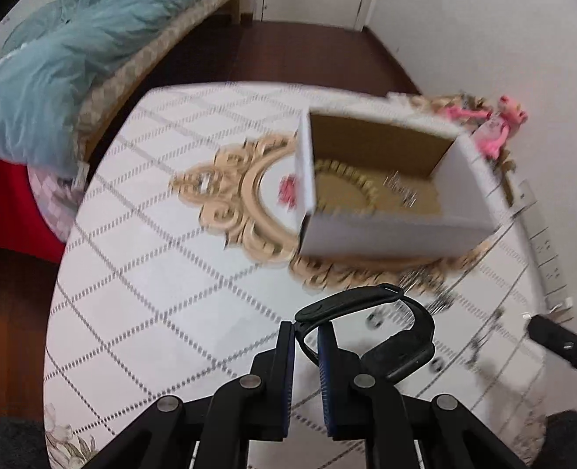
1. What's the depth to the spot at pixel (x=506, y=148)? Use centimeters. Digits only.
64.0
2. What's the depth to the spot at pixel (x=432, y=125)? Use centimeters. Digits only.
37.0
3. Can you tell how far the spot at pixel (x=156, y=310) is from the camera? Use centimeters. Digits only.
19.8
